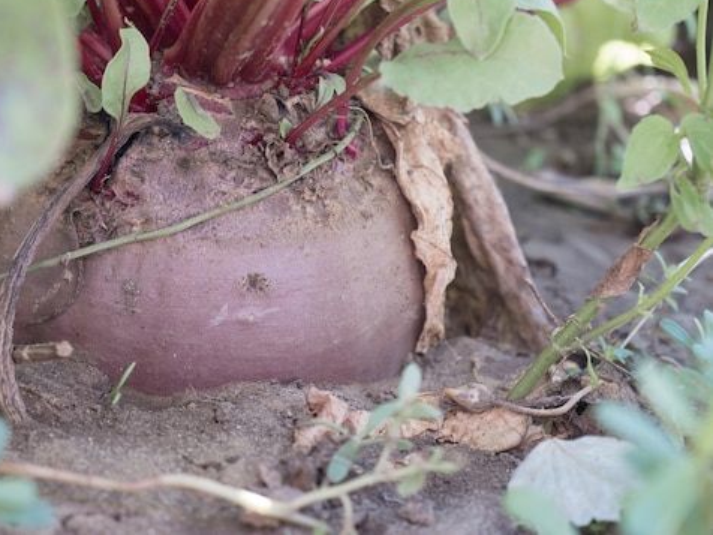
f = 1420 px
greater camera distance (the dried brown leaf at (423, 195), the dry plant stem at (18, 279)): the dried brown leaf
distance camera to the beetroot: 38.3 centimetres
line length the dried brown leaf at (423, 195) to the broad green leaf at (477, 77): 8.1 centimetres
